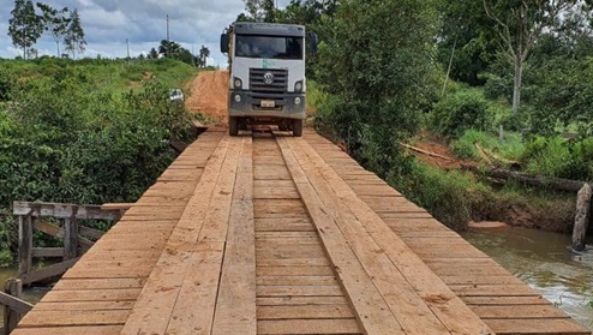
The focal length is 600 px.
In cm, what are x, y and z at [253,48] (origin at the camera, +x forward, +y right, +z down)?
(1240, -87, -242)

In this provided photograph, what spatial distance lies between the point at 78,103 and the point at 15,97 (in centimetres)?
230

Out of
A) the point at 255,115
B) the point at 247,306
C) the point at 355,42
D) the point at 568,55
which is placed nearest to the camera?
the point at 247,306

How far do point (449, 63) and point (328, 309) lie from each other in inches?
1336

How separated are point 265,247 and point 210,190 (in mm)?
2055

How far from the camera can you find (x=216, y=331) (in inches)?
97.8

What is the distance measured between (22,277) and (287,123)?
6.64 metres

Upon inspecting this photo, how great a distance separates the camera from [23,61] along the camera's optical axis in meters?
44.0

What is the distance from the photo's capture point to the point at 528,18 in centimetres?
2206

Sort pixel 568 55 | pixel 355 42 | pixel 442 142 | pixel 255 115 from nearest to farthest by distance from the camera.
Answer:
pixel 255 115 < pixel 355 42 < pixel 442 142 < pixel 568 55

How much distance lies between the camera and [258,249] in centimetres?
405

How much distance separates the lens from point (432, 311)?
9.19 ft

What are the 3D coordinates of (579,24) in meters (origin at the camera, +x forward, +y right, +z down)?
(33.17, 15.24, -7.70)

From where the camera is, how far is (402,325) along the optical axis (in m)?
2.62

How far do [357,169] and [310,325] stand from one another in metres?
5.48

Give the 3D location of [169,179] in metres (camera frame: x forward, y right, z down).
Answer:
(6.99, -1.47, 0.14)

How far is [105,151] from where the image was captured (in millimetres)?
13110

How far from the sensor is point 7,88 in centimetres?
2394

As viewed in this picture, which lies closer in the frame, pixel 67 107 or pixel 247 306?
pixel 247 306

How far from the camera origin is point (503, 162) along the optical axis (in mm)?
18858

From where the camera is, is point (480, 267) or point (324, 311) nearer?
point (324, 311)

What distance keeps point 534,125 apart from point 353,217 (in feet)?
47.8

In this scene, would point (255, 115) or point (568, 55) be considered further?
point (568, 55)
